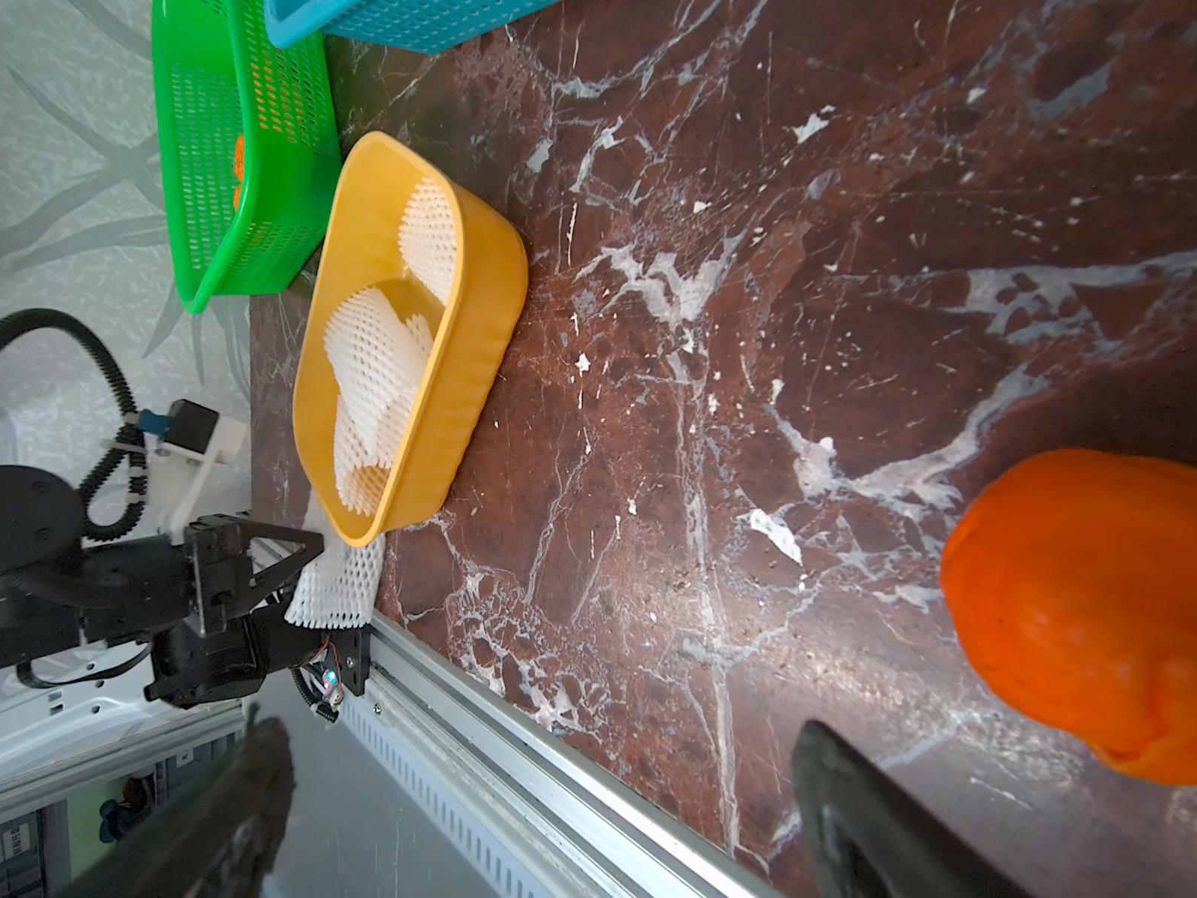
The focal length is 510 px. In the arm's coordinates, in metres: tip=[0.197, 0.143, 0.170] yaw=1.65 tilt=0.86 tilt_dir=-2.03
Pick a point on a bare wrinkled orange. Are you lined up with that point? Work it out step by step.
Bare wrinkled orange: pixel (1109, 556)
Spot straight below the gripper: (816, 564)
Offset right in the picture ≈ 0.077 m
Offset up in the picture ≈ 0.029 m
Picture right, in the arm's axes = (cos(yaw), sin(yaw)) = (cos(1.65), sin(1.65)) = (-0.079, 0.997)
Picture up, in the arm's axes = (-sin(yaw), cos(yaw)) = (-0.997, -0.079)
Move = offset right × picture right + offset up × picture up = 0.077 × (-0.079, 0.997) + 0.029 × (-0.997, -0.079) = (-0.035, 0.074) m
Target = tip + move = (0.197, 0.143) + (-0.035, 0.074) = (0.162, 0.217) m
Distance to move = √((-0.035)² + 0.074²) = 0.082 m
Lined up (within 0.02 m)? 0.082 ≥ 0.02, so no
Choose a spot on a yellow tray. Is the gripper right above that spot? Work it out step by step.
Yellow tray: pixel (385, 170)
Spot straight below the gripper: (816, 564)
Offset right in the picture ≈ -0.248 m
Offset up in the picture ≈ 0.206 m
Picture right, in the arm's axes = (cos(yaw), sin(yaw)) = (cos(1.65), sin(1.65)) = (-0.079, 0.997)
Picture up, in the arm's axes = (-sin(yaw), cos(yaw)) = (-0.997, -0.079)
Move = offset right × picture right + offset up × picture up = -0.248 × (-0.079, 0.997) + 0.206 × (-0.997, -0.079) = (-0.186, -0.264) m
Target = tip + move = (0.197, 0.143) + (-0.186, -0.264) = (0.011, -0.121) m
Distance to move = √((-0.186)² + (-0.264)²) = 0.323 m
Lined up (within 0.02 m)? 0.323 ≥ 0.02, so no
